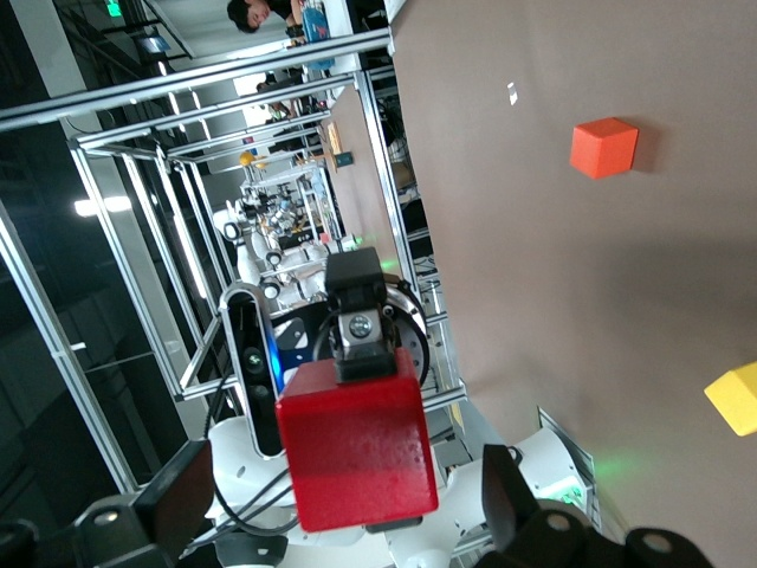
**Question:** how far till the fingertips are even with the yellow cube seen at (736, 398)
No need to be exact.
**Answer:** 0.24m

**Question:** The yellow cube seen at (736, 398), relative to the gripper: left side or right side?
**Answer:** right

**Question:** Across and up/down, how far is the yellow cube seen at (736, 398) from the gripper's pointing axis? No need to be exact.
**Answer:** right: 0.34m / down: 0.07m

